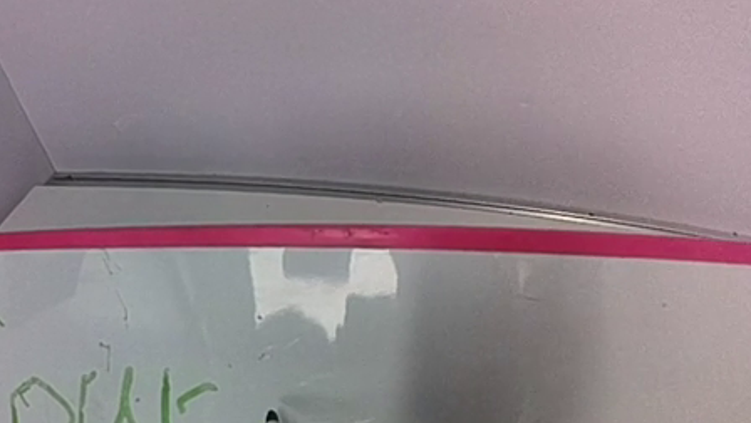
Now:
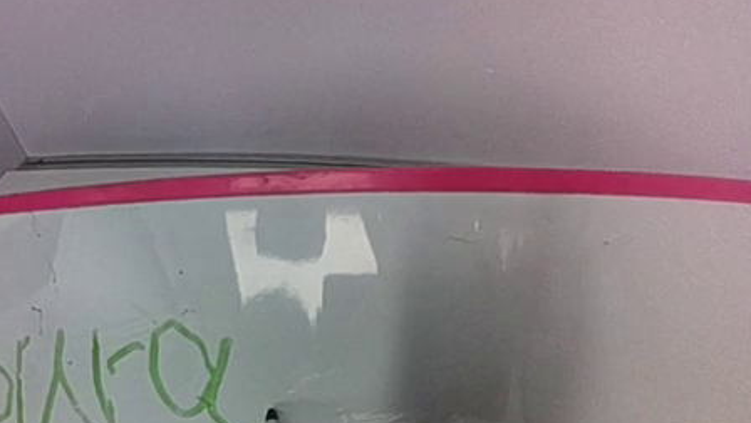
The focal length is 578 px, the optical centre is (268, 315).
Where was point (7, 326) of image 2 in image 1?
[72, 360]
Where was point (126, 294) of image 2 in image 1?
[200, 336]
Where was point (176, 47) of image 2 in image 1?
[212, 70]
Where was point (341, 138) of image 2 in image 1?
[372, 167]
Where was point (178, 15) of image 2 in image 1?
[215, 39]
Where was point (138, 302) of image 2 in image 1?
[211, 345]
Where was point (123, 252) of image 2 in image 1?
[198, 295]
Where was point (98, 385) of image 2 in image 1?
out of view
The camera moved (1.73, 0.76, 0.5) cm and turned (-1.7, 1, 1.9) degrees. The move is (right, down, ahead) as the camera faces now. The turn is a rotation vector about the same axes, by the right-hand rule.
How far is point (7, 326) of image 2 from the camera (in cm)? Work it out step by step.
In image 1: (72, 360)
Lens distortion: too large to triangulate
Depth ≈ 16.9 cm
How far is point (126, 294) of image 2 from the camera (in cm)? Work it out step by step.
In image 1: (200, 336)
Lens distortion: small
Corrected for the turn = (200, 336) rotated by (1.7, -1, -1.9) degrees = (190, 321)
Shift in x = 190 − 126 = 64 px
Pixels from centre = 190 − 268 = -78 px
Depth = (focal length × move right − pixels from centre × move ahead) ÷ shift = (578 × 1.73 − (-78) × 0.5) ÷ 64 = (999.94 − (-39)) ÷ 64 = 1038.94 ÷ 64 = 16.2 cm
